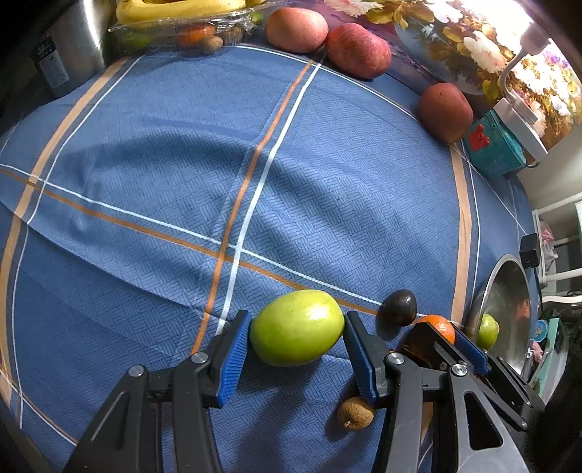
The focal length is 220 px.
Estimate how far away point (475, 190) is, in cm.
21.4
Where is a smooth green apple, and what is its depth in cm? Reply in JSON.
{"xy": [300, 326], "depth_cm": 10.1}
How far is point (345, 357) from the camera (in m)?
0.14
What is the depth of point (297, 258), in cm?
13.9
